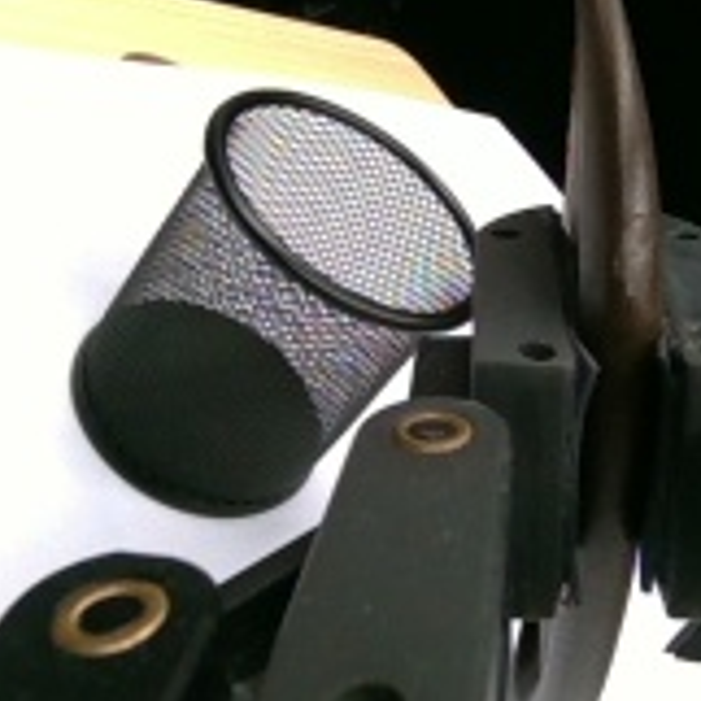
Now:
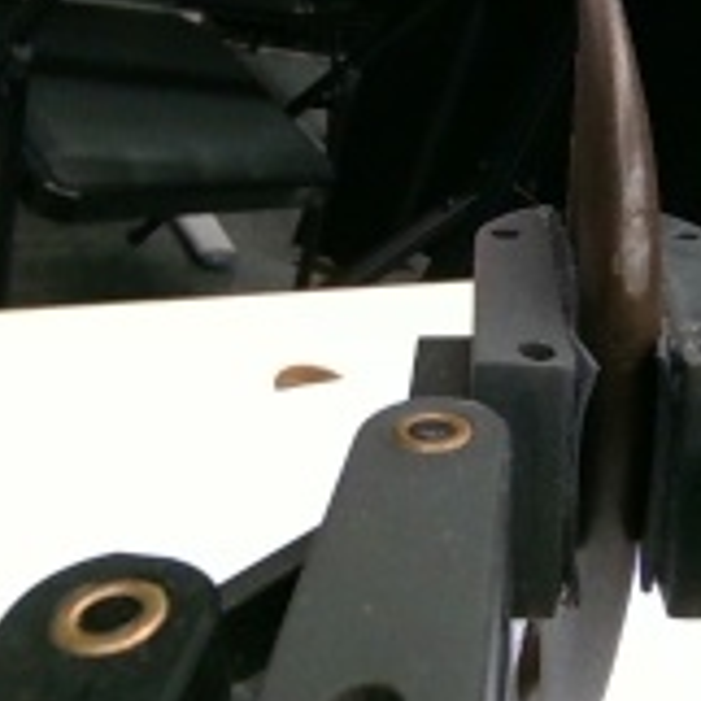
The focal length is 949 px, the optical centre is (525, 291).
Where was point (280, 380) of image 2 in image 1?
[126, 63]
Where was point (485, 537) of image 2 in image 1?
on the gripper
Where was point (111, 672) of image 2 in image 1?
on the gripper
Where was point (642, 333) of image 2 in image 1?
on the gripper
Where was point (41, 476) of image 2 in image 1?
out of view
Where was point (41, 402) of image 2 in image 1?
out of view
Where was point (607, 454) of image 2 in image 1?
on the gripper
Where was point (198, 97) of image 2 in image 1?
out of view
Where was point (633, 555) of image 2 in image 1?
on the gripper
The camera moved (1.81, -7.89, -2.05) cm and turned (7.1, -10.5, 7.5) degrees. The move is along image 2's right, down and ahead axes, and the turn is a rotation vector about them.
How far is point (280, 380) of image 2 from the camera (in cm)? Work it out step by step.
In image 1: (126, 63)
Lens distortion: small
Corrected for the turn = (126, 63) rotated by (-7.1, 10.5, -7.5) degrees = (306, 233)
Shift in y = 233 - 380 = -147 px
Pixels from centre = 233 - 291 = -58 px
Depth = (focal length * move down - pixels from centre * move ahead) / shift = (949 * (-7.89) - (-58) * (-2.05)) / (-147) = (-7487.61 - 118.9) / (-147) = -7606.51 / (-147) = 51.7 cm
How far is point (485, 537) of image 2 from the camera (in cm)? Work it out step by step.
In image 1: it moves with the camera, so can't triangulate
Depth ~ 6.4 cm
